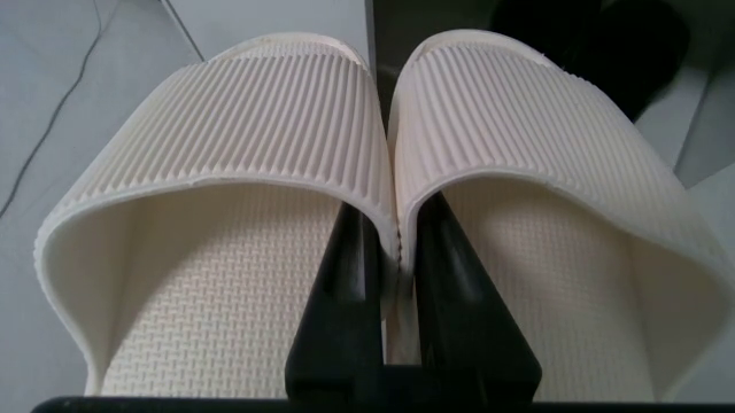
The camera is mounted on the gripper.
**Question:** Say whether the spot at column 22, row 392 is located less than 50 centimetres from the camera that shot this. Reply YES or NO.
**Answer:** NO

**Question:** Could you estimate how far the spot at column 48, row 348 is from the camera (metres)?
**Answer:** The depth is 0.753 metres.

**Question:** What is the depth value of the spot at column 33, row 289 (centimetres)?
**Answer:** It's roughly 80.3 centimetres from the lens.

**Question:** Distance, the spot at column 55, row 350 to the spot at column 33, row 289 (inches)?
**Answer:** Approximately 6.0 inches.

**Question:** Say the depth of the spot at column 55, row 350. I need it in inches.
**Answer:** The depth is 29.6 inches.

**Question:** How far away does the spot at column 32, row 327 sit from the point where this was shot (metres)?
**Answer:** I'd estimate 0.775 metres.

